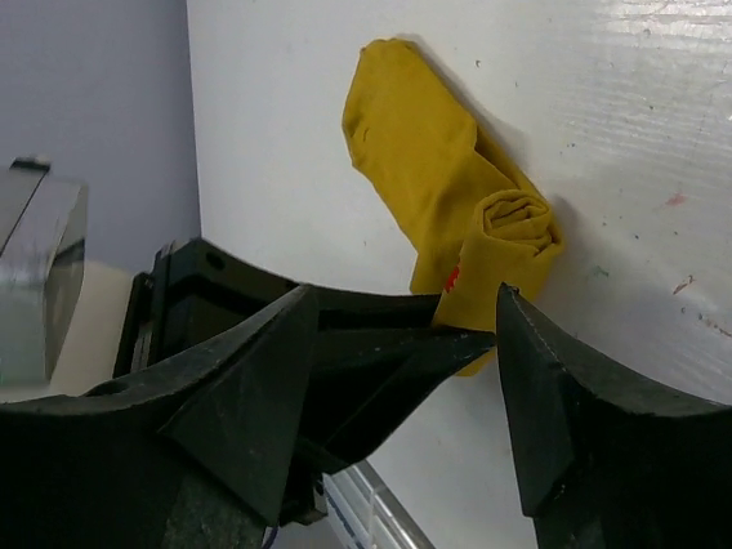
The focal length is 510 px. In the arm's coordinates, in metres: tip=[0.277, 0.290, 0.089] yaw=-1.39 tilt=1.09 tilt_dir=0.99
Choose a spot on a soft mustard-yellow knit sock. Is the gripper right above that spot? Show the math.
Soft mustard-yellow knit sock: pixel (482, 230)
Spot straight below the gripper: (551, 265)
Gap right in the image ≈ -0.014 m
Gap up in the image ≈ 0.014 m
Image right, in the arm's axes = (cos(yaw), sin(yaw)) = (cos(-1.39), sin(-1.39)) = (0.180, -0.984)
Image up, in the arm's axes = (-sin(yaw), cos(yaw)) = (0.984, 0.180)
Move = gap right × image right + gap up × image up = -0.014 × (0.180, -0.984) + 0.014 × (0.984, 0.180) = (0.011, 0.016) m
New position = tip + move = (0.277, 0.290) + (0.011, 0.016) = (0.288, 0.306) m
Distance to move = √(0.011² + 0.016²) = 0.019 m
Lined up (within 0.02 m)? 0.019 < 0.02, so yes
